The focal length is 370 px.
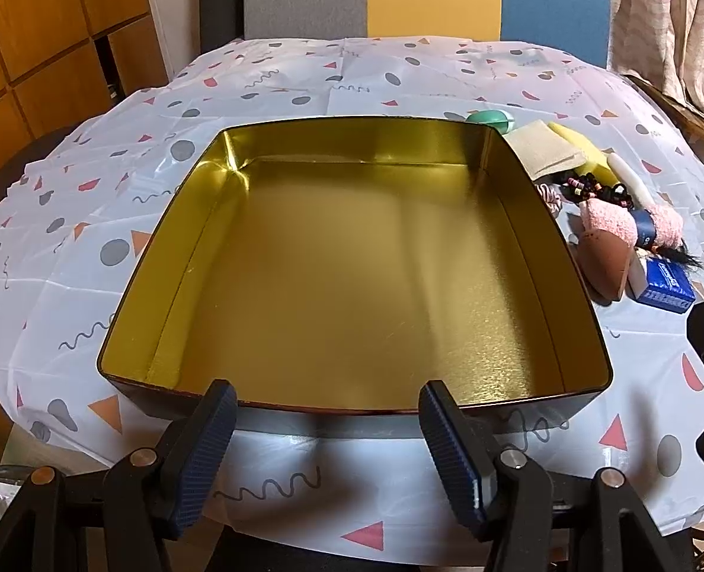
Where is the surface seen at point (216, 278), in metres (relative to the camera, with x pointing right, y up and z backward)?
(-0.104, 0.006, -0.266)

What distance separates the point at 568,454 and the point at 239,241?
290mm

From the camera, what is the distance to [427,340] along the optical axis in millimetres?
231

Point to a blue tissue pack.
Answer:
[664,283]

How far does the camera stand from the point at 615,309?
246mm

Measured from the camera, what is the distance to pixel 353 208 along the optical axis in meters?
0.315

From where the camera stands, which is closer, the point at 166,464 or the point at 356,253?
the point at 166,464

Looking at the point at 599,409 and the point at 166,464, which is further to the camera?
the point at 599,409

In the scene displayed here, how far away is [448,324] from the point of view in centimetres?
23.8

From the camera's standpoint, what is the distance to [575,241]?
0.299 m

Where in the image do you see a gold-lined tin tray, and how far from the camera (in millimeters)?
[193,242], 285 millimeters

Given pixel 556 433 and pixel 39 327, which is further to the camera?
pixel 39 327

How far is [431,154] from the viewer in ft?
1.150

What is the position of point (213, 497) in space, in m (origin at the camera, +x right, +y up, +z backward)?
(-0.078, -0.123, -0.174)

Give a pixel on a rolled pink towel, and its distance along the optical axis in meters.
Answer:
(632, 224), 0.269 meters

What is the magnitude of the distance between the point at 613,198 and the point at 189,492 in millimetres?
431

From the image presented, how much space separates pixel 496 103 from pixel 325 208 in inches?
16.22

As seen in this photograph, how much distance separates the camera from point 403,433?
0.584 ft

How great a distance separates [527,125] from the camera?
378mm

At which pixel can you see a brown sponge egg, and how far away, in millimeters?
(605, 260), 235 millimeters

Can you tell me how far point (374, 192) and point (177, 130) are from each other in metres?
0.339
